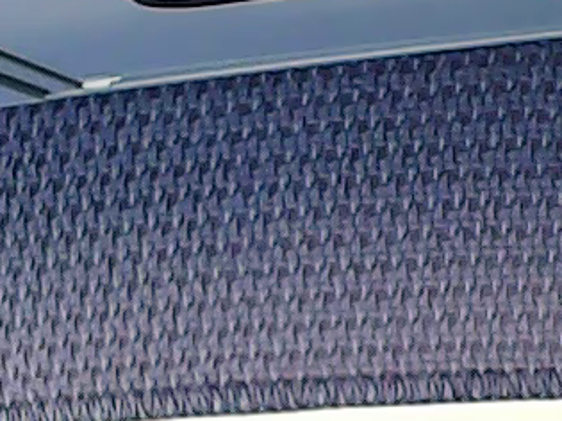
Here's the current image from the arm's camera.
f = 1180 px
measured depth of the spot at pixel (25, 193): 25.2 centimetres.
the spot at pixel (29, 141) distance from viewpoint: 25.1 centimetres.
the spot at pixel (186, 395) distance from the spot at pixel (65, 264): 3.8 centimetres.
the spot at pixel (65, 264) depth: 25.3 centimetres.
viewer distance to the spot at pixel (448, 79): 24.0 centimetres.
